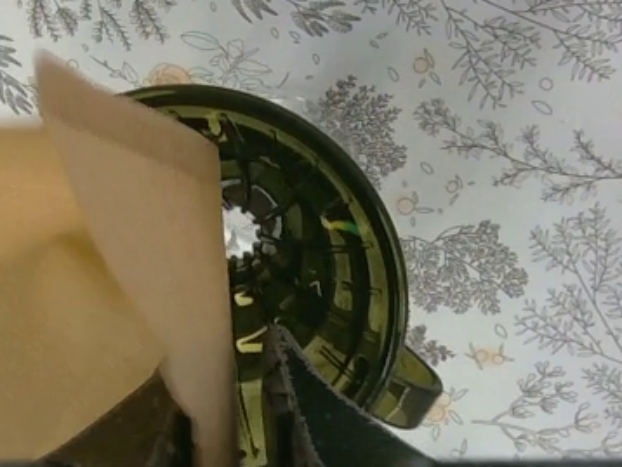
<question>Distance from camera to the spot at <412, 89>: does it exceed 190 millimetres?
a) Yes
b) No</question>
<answer>a) Yes</answer>
<question>What's the depth to the spot at <155, 313>?
a) 154 millimetres
b) 105 millimetres
c) 226 millimetres</question>
<answer>b) 105 millimetres</answer>
<question>The spot at <351, 143> and the spot at <148, 410>: which of them is farther from the lens?
a) the spot at <148, 410>
b) the spot at <351, 143></question>
<answer>b) the spot at <351, 143></answer>
